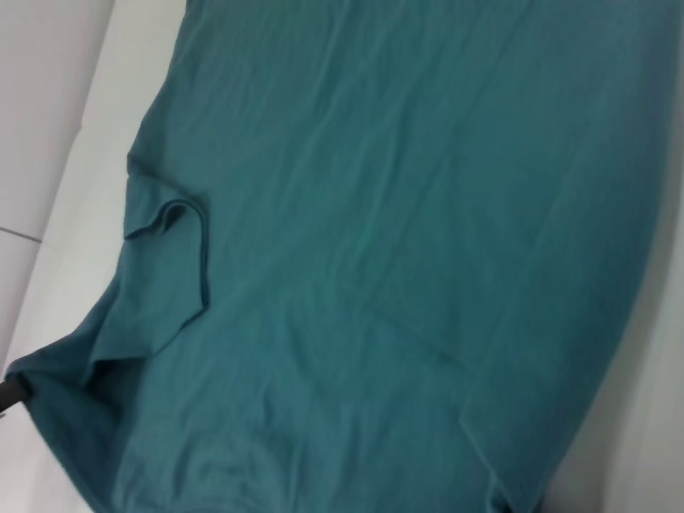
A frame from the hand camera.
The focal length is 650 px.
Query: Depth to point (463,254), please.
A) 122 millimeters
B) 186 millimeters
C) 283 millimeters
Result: C
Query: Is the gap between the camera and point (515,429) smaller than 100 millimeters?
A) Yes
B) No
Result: B
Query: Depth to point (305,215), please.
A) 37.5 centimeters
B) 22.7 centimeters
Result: A
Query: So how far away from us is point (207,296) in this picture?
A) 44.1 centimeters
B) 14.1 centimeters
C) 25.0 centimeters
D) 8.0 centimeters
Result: A
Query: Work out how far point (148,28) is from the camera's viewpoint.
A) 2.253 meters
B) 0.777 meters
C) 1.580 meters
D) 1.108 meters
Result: B
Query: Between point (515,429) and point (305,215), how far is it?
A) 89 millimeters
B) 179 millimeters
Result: B
